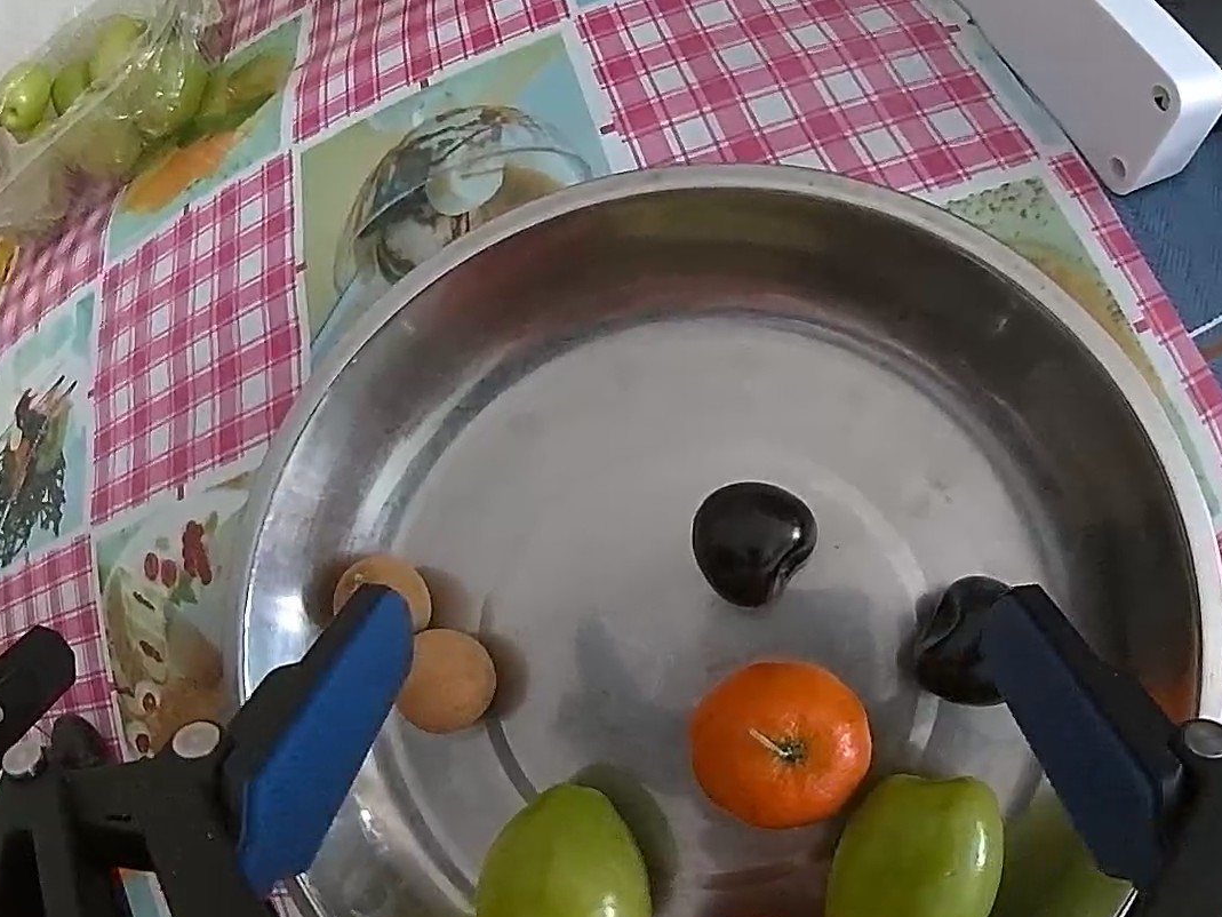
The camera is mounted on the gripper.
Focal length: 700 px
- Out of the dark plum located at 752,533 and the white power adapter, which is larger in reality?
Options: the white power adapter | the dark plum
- the white power adapter
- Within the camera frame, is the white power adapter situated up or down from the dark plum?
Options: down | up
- up
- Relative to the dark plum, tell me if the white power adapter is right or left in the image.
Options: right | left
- right
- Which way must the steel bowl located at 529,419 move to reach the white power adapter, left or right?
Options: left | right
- right
